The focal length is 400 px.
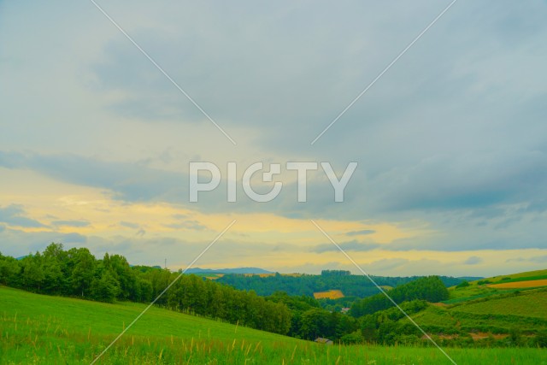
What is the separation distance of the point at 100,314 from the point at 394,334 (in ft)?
178

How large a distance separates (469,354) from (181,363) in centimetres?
824

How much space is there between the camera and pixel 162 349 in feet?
33.2

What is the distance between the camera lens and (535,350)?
12328 millimetres

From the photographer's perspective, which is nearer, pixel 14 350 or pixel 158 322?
pixel 14 350

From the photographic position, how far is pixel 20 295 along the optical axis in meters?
76.1

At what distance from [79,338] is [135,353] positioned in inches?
160

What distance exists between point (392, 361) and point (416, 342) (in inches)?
274

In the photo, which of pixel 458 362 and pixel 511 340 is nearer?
pixel 458 362

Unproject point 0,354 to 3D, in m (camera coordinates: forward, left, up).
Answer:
(11.13, 7.53, -4.74)

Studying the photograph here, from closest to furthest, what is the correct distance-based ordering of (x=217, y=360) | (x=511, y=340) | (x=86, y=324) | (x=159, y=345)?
(x=217, y=360) → (x=159, y=345) → (x=511, y=340) → (x=86, y=324)

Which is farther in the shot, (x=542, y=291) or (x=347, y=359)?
(x=542, y=291)

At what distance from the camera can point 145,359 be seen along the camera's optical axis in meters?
10.1

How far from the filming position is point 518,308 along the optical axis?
75.2 meters

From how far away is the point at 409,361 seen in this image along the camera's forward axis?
10.4 meters

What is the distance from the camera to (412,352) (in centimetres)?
1284

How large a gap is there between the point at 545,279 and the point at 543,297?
6.29 meters

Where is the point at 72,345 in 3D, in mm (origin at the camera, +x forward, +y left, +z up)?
(11664, 5814, -4715)

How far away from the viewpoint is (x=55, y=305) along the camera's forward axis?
72.0 m

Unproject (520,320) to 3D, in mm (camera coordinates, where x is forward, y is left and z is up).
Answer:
(72000, -44115, -24686)

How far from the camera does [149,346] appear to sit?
11.4 metres

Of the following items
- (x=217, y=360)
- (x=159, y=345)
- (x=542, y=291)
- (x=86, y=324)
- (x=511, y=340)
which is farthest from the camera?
(x=542, y=291)

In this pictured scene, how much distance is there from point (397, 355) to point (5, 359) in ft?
35.1
